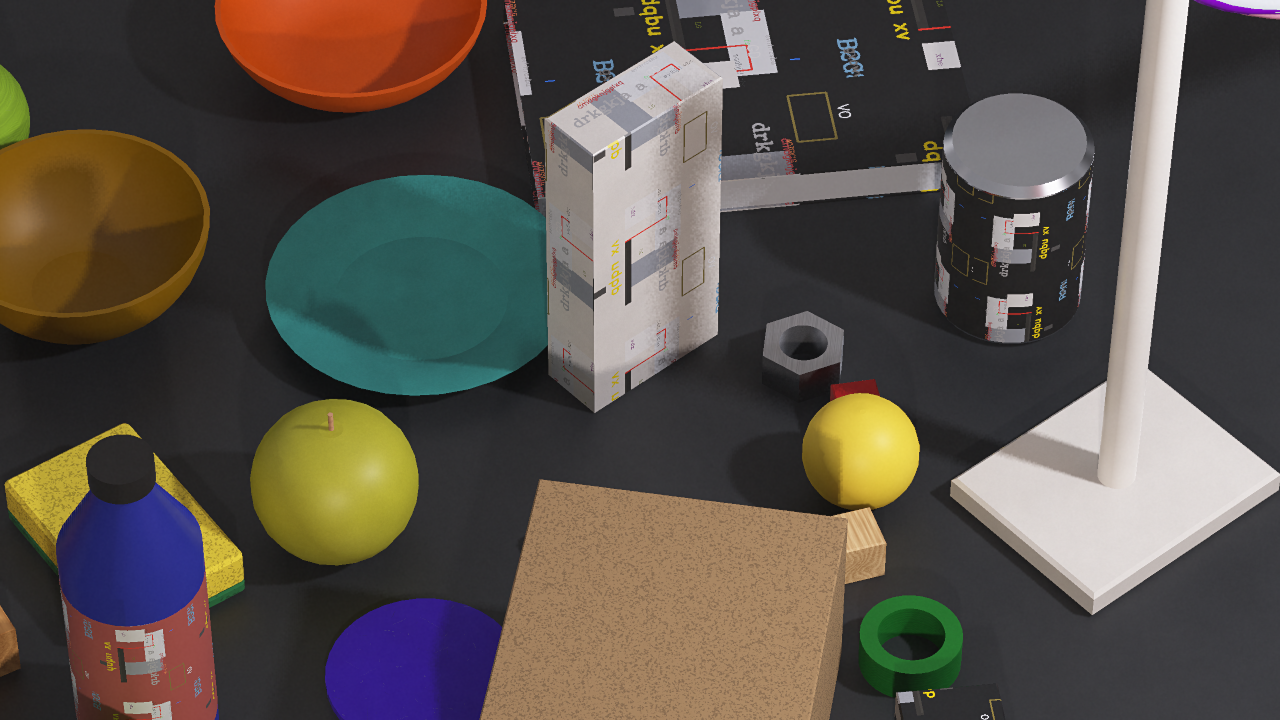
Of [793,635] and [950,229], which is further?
[950,229]

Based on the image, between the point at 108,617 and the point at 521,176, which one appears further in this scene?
the point at 521,176

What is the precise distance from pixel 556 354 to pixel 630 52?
0.221 meters

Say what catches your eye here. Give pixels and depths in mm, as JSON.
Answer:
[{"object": "plate", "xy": [413, 285], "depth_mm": 2484}]

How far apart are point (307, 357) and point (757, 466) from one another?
230 mm

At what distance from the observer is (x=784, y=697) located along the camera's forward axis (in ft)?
7.138

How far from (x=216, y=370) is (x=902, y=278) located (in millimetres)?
350

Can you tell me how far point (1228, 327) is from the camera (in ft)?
8.106

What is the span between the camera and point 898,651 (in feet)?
7.619

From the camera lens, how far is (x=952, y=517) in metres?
2.381

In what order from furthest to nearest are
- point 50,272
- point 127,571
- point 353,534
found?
point 50,272
point 353,534
point 127,571

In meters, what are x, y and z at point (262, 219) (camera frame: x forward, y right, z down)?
(2.522, -0.194, -0.072)

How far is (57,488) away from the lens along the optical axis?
7.736 ft

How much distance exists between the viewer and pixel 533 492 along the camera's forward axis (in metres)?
2.392

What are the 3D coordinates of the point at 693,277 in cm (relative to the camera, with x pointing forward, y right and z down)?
(242.0, 2.6, -4.1)

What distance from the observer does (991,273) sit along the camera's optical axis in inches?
95.41

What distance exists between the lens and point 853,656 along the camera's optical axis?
2320mm

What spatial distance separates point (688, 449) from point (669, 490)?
0.029m
